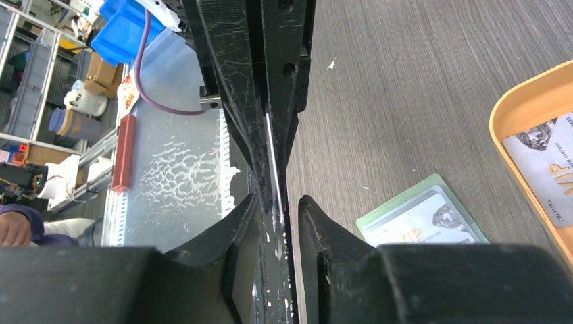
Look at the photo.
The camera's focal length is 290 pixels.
[INFO] true distance the spot at pixel (x=509, y=189) to the spot at pixel (x=251, y=43): 26 cm
[INFO] true distance the spot at pixel (x=347, y=138) to the spot at pixel (x=344, y=242): 31 cm
[INFO] true distance the spot at pixel (x=467, y=296) to the spot at pixel (x=278, y=75): 14 cm
[INFO] the spot at pixel (x=509, y=189) camera distance: 26 cm
[INFO] sensor-to-spot at pixel (x=278, y=75) distance: 15 cm
[INFO] sensor-to-spot at pixel (x=467, y=296) distance: 3 cm
[INFO] depth at the spot at pixel (x=335, y=54): 42 cm
[INFO] deeper object, the spot at pixel (x=344, y=242) vs the spot at pixel (x=347, y=138): the spot at pixel (x=347, y=138)
